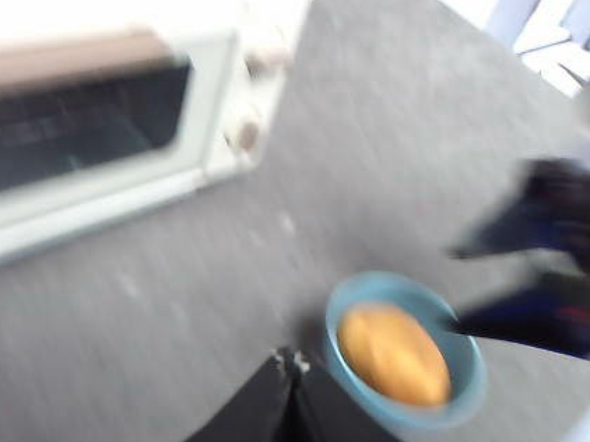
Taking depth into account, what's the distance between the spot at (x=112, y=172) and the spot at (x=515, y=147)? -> about 55.7 cm
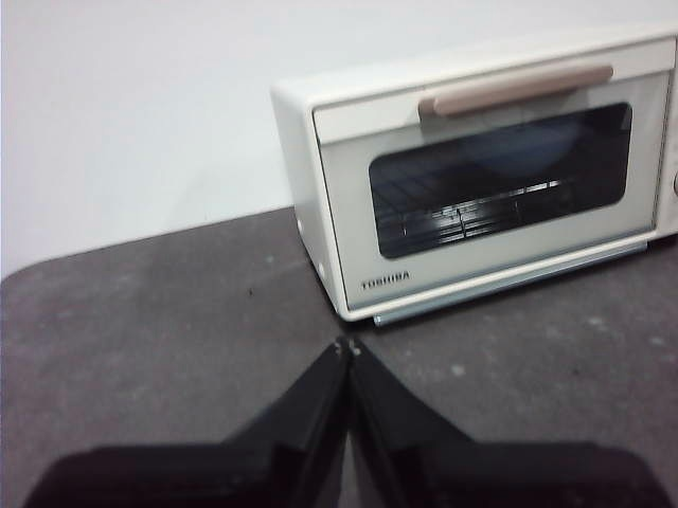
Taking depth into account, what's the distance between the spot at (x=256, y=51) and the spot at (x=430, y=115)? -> about 42.6 cm
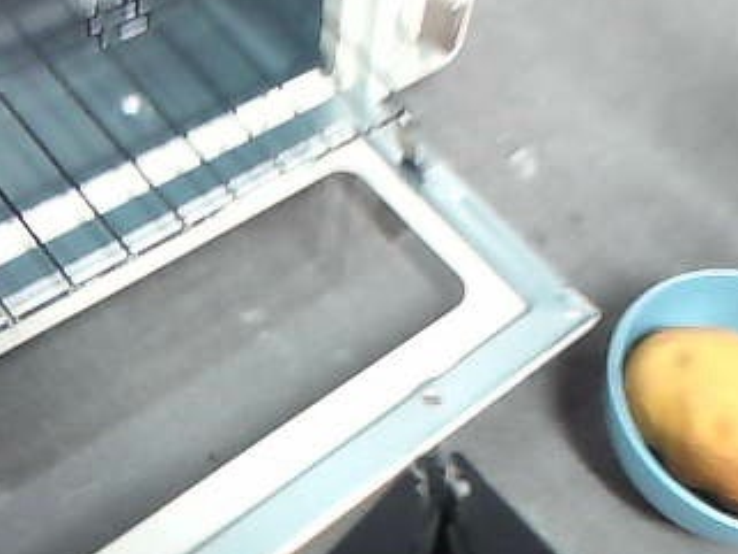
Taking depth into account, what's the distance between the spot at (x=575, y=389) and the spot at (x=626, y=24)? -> about 25.2 cm
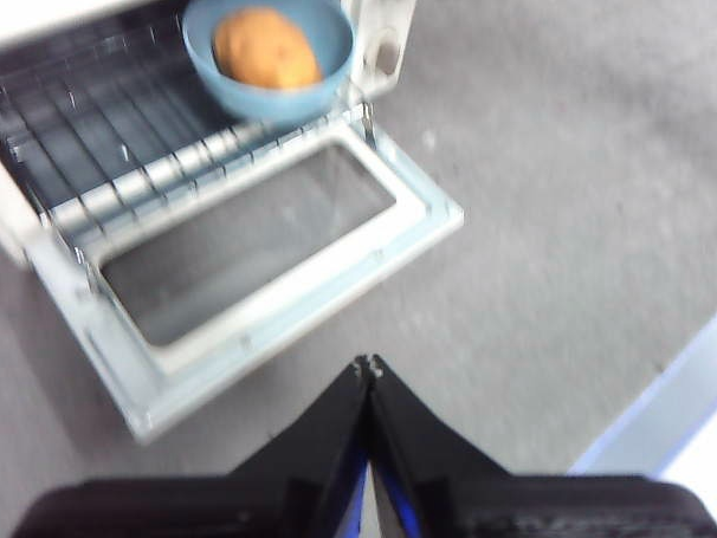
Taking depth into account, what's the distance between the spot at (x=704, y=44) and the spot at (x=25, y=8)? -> about 74.7 cm
